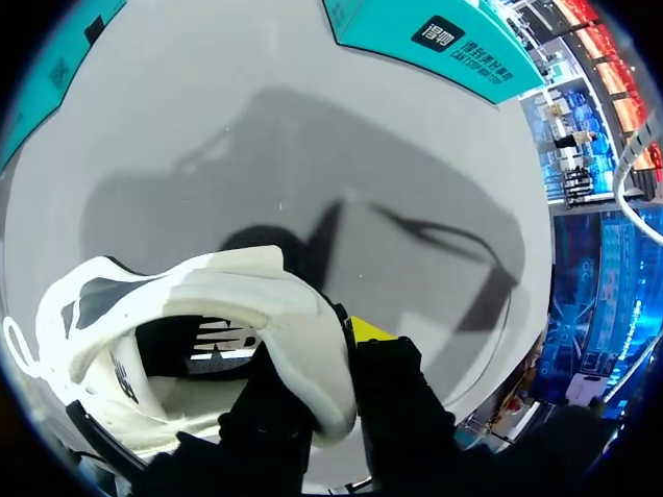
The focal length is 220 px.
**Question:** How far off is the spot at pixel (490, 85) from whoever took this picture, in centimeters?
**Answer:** It's about 23.0 cm away.

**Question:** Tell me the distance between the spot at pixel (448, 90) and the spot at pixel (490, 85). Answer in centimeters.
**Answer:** Around 10.7 cm, point to point.

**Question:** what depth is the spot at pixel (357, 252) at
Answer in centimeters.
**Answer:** It's roughly 18.9 cm from the lens.

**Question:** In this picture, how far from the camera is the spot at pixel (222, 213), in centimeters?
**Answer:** 15.3 cm.

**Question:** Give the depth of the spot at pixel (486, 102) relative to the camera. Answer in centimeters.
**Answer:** The spot at pixel (486, 102) sits about 27.9 cm away.

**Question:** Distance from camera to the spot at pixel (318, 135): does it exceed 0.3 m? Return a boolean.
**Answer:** false

